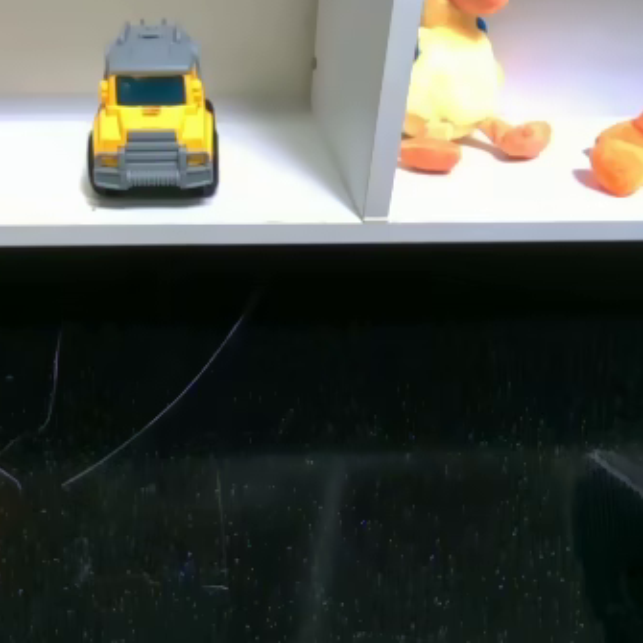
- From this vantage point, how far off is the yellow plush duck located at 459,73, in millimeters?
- Estimated at 335mm.
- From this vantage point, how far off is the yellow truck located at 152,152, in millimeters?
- Estimated at 281mm.
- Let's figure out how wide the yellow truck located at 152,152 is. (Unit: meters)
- Best guess: 0.051m.
